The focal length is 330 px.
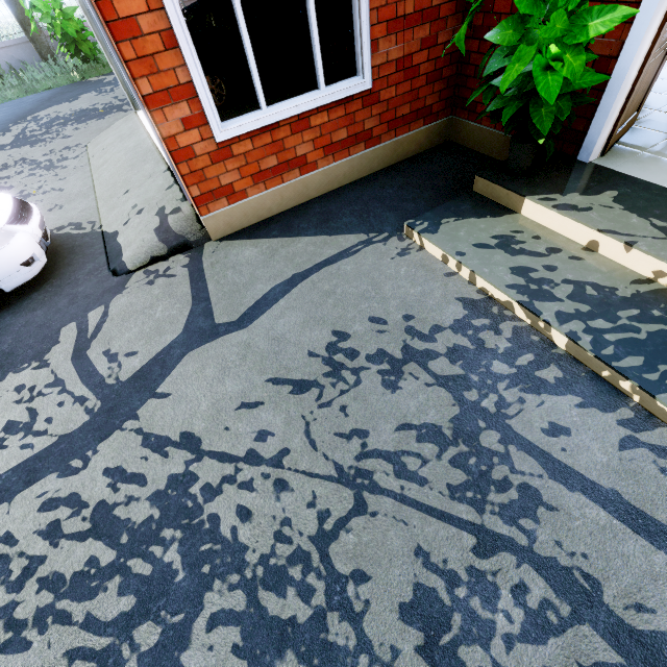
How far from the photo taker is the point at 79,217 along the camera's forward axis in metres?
5.25

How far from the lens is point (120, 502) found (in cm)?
236

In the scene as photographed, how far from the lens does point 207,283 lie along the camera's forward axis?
377cm

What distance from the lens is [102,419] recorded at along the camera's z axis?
9.26 ft

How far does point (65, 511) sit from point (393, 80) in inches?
214

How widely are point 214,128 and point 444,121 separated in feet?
11.0

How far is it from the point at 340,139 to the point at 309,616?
4742mm

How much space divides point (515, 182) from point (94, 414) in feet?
15.4

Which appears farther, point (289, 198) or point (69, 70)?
point (69, 70)

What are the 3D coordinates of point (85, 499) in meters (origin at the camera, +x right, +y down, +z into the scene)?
(-1.79, 1.20, 2.41)

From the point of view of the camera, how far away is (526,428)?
2.30 metres

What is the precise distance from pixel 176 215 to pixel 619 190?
4.91 m

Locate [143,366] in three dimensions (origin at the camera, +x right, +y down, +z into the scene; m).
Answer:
(-1.79, 0.31, 3.13)

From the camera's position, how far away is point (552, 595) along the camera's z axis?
175 cm

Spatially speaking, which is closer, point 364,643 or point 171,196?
point 364,643

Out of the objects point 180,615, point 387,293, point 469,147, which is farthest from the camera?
point 469,147

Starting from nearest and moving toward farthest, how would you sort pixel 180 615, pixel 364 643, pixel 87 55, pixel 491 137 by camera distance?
pixel 364 643 < pixel 180 615 < pixel 491 137 < pixel 87 55

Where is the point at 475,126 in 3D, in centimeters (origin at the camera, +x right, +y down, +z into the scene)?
(199, -289, 466)

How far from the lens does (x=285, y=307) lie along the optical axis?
3361mm

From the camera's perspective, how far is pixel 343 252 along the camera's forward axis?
3.79 metres

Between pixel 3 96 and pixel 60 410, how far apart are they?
1567cm

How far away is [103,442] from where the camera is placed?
268 cm

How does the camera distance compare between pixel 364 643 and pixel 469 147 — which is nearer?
pixel 364 643
